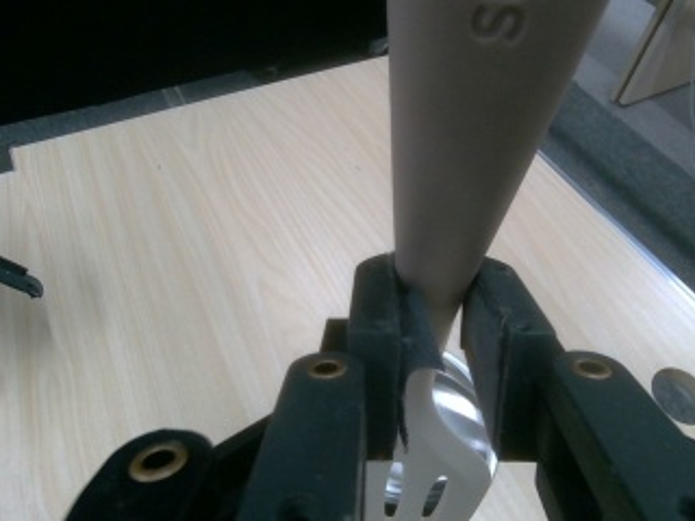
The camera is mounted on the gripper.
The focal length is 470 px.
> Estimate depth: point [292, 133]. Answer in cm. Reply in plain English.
The depth is 55.4 cm.
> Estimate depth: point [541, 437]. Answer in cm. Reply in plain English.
The depth is 7.4 cm.
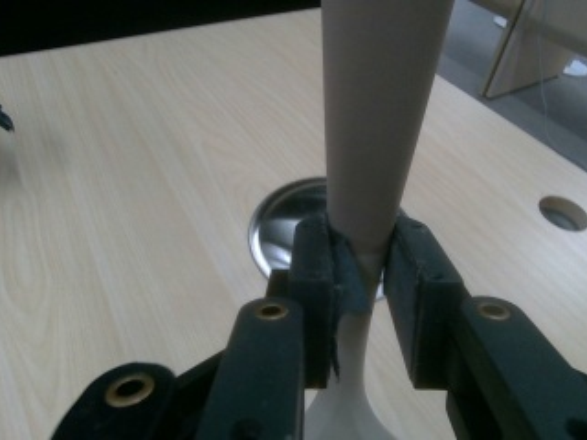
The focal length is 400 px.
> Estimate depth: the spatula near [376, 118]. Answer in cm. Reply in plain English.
The depth is 6.6 cm.
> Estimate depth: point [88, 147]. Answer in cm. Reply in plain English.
The depth is 41.9 cm.
